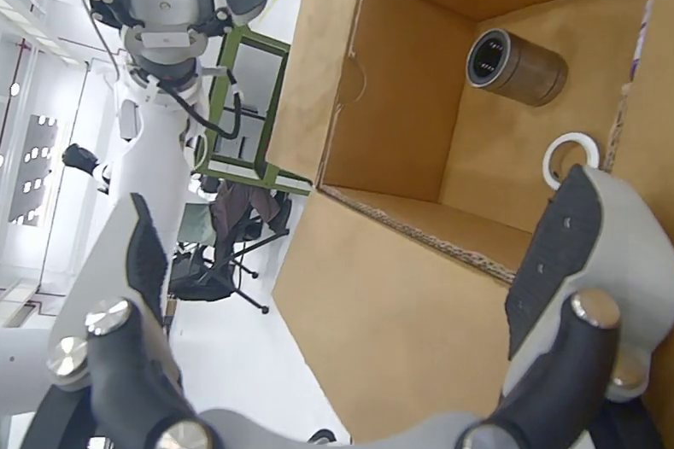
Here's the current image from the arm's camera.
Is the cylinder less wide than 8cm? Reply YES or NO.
YES

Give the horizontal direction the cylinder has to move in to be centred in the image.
Left

